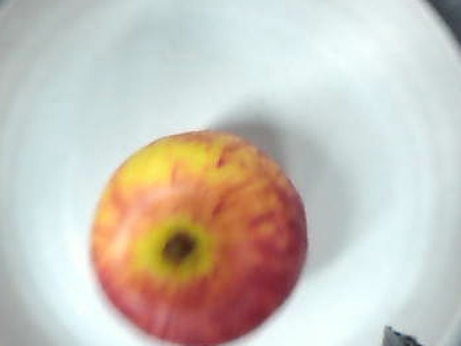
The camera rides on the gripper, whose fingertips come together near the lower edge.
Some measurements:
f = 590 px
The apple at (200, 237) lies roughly 4.5 centimetres from the fingertips.
